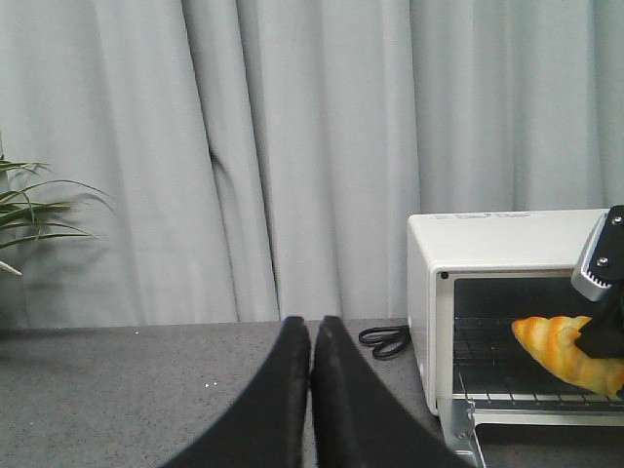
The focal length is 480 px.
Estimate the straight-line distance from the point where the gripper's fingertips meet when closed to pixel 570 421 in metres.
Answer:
0.499

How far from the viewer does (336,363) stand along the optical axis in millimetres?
87

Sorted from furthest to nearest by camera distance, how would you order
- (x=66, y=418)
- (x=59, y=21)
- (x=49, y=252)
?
(x=49, y=252) → (x=59, y=21) → (x=66, y=418)

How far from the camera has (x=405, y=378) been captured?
65.1 centimetres

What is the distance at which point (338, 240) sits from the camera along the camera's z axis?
2.663 feet

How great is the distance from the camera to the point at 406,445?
6.4 centimetres

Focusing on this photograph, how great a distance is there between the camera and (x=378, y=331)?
2.484ft

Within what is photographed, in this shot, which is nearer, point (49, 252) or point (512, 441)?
point (512, 441)

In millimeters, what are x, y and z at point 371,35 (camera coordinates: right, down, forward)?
(88, -265, 717)

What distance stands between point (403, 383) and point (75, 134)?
623mm

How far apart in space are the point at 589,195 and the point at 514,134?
14.6 cm

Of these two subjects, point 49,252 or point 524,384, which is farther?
point 49,252

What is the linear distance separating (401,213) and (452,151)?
12.7 centimetres

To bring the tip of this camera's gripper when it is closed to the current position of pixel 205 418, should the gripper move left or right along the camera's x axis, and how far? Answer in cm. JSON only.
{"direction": "left", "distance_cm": 13.2}

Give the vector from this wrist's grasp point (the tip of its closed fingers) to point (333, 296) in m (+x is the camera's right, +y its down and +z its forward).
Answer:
(0.037, 0.108, 0.707)

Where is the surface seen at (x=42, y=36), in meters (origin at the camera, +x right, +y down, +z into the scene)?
(-0.409, -0.270, 0.735)

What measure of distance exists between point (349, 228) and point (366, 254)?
0.054 m

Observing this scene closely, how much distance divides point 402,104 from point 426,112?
0.060 m

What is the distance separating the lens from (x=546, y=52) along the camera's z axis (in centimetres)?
70.8

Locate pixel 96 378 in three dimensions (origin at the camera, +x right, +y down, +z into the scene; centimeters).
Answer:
(-31.2, 23.7, 69.9)

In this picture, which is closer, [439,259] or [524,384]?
[439,259]

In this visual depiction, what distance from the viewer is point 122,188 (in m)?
0.802

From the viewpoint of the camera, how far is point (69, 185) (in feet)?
2.613

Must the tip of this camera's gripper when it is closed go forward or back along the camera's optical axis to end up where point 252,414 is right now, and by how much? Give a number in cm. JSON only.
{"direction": "back", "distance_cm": 4.5}

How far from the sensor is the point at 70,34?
2.405 ft

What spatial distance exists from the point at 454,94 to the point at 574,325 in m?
0.388

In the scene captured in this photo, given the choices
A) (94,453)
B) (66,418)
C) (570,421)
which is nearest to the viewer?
(570,421)
